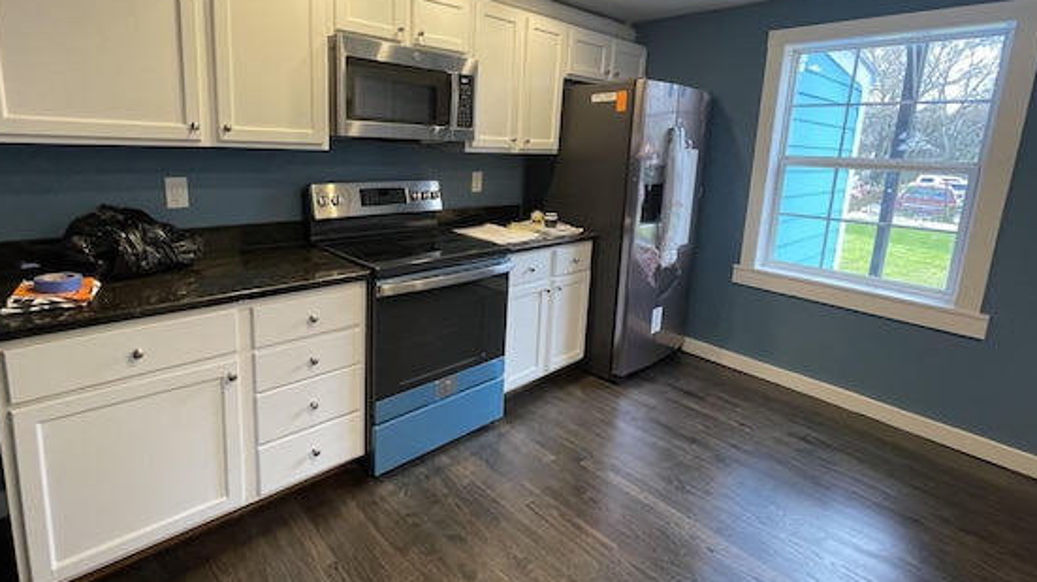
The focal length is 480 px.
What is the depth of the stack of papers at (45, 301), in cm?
141.9
